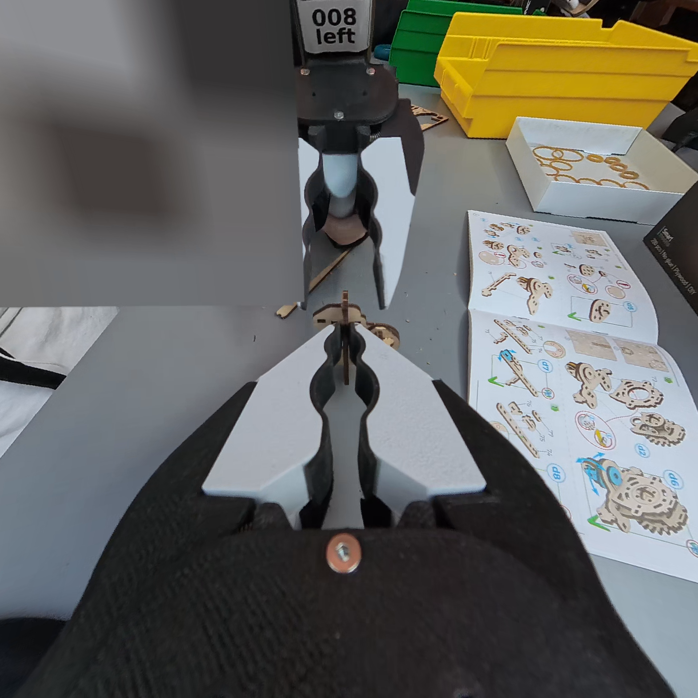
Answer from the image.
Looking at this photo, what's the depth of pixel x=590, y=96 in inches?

15.5 inches

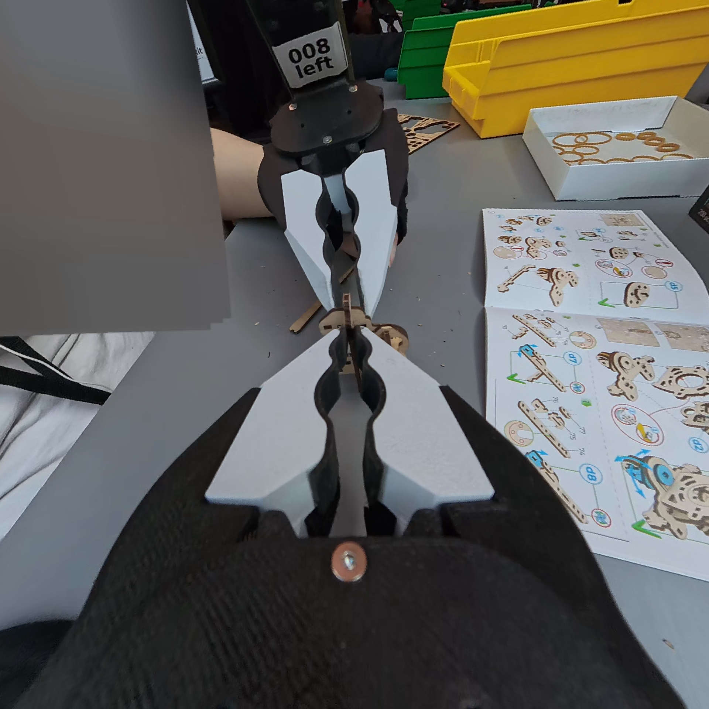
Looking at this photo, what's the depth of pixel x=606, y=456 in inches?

6.1 inches

